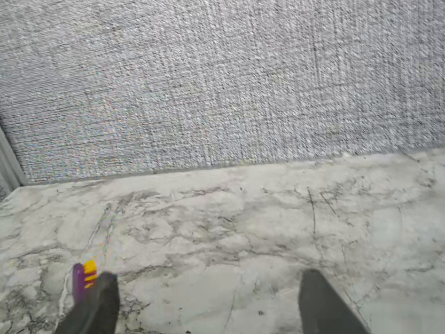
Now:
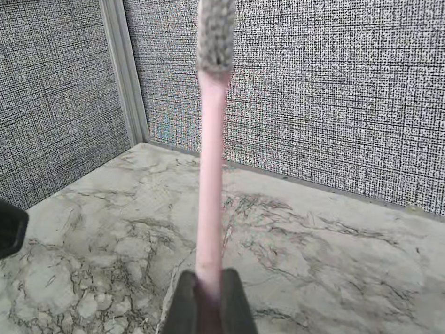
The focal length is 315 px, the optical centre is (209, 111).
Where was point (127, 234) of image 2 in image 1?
[17, 269]
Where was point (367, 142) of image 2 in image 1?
[203, 126]
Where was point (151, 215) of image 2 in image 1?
[38, 244]
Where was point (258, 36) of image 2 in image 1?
[104, 64]
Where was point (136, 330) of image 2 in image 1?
[38, 331]
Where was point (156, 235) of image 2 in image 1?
[45, 258]
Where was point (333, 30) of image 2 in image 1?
[158, 49]
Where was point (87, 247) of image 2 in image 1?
out of view
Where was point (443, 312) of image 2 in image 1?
[258, 219]
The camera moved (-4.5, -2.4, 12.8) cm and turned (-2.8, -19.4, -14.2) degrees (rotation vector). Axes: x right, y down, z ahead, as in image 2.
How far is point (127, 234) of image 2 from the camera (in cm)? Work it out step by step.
Same point in image 1: (17, 269)
Lens distortion: small, but non-square pixels can throw off triangulation
Depth ≈ 52.0 cm
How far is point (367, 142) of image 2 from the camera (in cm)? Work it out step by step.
Same point in image 1: (203, 126)
Lens distortion: small
With the camera's turn undone = (203, 126) rotated by (2.8, 19.4, 14.2) degrees = (310, 123)
Disparity in x = 310 - 367 = -57 px
Pixels from centre = 310 - 209 = 101 px
Depth = (focal length · move right - pixels from centre · move ahead) / disparity = (315 · (-4.5) - 101 · 12.8) / (-57) = (-1417.5 - 1292.8) / (-57) = -2710.3 / (-57) = 47.5 cm
